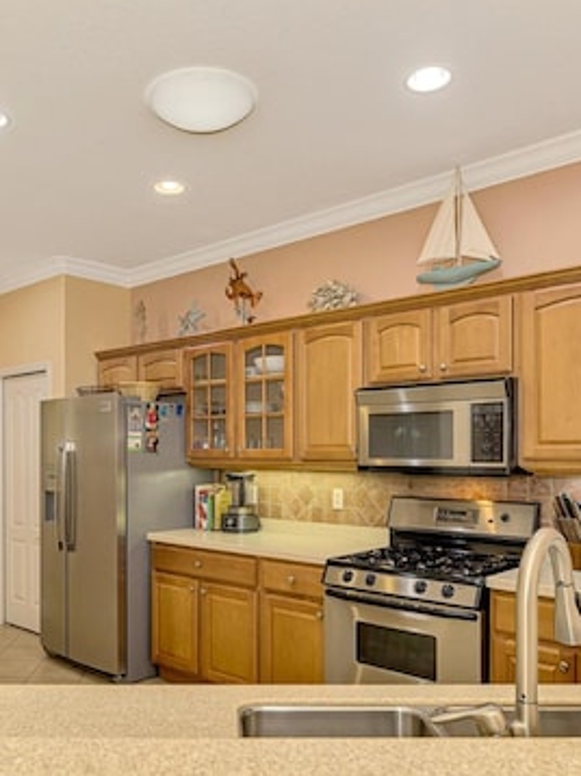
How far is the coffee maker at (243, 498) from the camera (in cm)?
416.4
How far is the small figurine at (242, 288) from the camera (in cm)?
423.0
